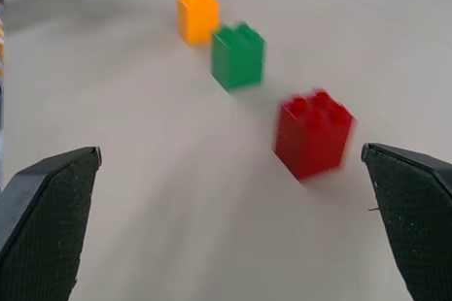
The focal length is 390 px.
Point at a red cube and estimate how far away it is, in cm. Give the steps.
Pixel: (315, 124)
Opposite edges: (298, 177), (323, 91)
Size in pixels = √((323 - 298)² + (177 - 91)²) = 90 px
Real size ≈ 5.2 cm
Depth = focal length · real size / size in pixels = 390 · 5.2 / 90 = 22.5 cm
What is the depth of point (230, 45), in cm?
28.7
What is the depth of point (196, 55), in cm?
35.3
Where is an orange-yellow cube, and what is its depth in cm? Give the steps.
Pixel: (196, 8)
Opposite edges: (178, 16), (219, 16)
Size in pixels = 219 - 178 = 41 px
Real size ≈ 4.0 cm
Depth = focal length · real size / size in pixels = 390 · 4.0 / 41 = 38.0 cm
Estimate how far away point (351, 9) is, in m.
0.43
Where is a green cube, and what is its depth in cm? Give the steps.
Pixel: (237, 50)
Opposite edges: (238, 25), (238, 87)
Size in pixels = 87 - 25 = 62 px
Real size ≈ 4.8 cm
Depth = focal length · real size / size in pixels = 390 · 4.8 / 62 = 30.2 cm
